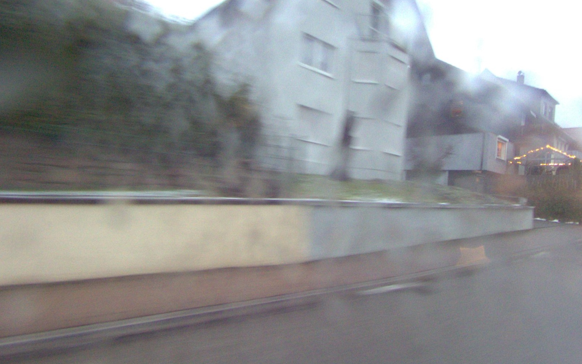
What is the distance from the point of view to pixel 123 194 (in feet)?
19.4

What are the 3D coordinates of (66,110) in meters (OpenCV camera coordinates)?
(-4.18, -1.28, 6.51)

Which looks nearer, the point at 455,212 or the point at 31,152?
the point at 31,152

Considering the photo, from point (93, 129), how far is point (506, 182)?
20893 millimetres

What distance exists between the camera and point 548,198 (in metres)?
18.6

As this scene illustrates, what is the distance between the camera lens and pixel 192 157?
879 centimetres

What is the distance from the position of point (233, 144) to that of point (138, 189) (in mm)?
4028

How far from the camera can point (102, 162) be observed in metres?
7.10

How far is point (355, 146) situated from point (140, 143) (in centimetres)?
953

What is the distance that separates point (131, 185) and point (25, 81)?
2.53 m

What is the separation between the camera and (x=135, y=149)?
24.5 ft

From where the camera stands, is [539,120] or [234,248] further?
[539,120]

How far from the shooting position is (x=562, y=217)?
1815 centimetres

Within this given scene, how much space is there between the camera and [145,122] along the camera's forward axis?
7102 millimetres

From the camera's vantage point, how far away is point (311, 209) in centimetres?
672

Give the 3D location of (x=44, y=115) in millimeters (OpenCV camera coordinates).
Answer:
(-4503, -1176, 6367)

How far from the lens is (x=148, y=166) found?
750 cm

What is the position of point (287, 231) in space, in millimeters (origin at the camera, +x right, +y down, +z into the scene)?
(-64, 864, 6462)

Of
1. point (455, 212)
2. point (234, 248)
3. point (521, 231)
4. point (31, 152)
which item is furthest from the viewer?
point (521, 231)

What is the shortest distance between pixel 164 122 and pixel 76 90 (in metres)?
1.64

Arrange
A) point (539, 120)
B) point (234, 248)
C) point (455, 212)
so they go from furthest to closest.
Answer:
point (539, 120)
point (455, 212)
point (234, 248)

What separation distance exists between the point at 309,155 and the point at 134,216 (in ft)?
29.4

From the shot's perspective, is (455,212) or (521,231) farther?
(521,231)
